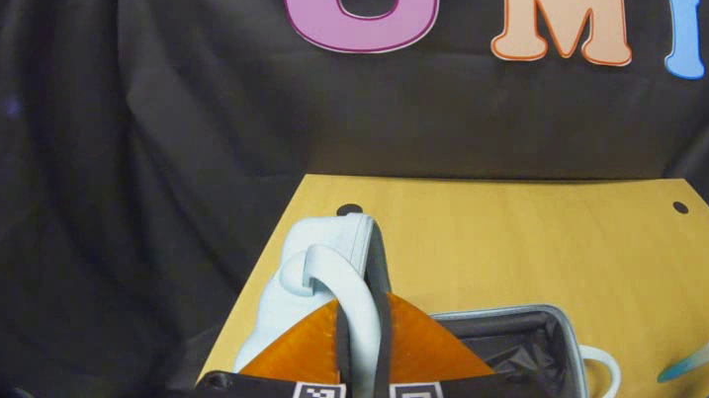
What's the camera depth reading for the surface at (576,50)? I need it in millimeters. 444
Estimate how far from the lens the surface at (284,365) is. I need it in millimeters. 86
What depth would a depth sensor at the camera report for the surface at (285,33)? I need it in millimeters. 514
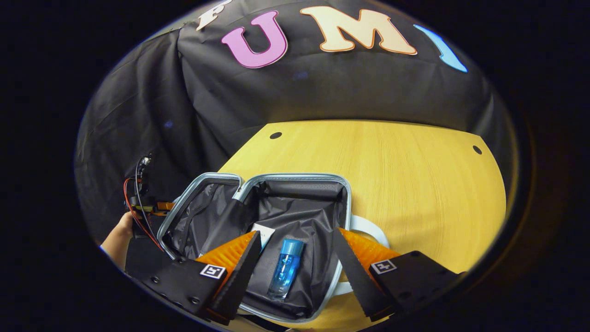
What's the camera depth reading for the surface at (354,219)? I need it in millimeters. 234
Estimate how far from the lens the surface at (203,123) is. I need it in millimeters. 740
What depth would a depth sensor at the camera report for the surface at (377,77)? I need it in millimeters. 373
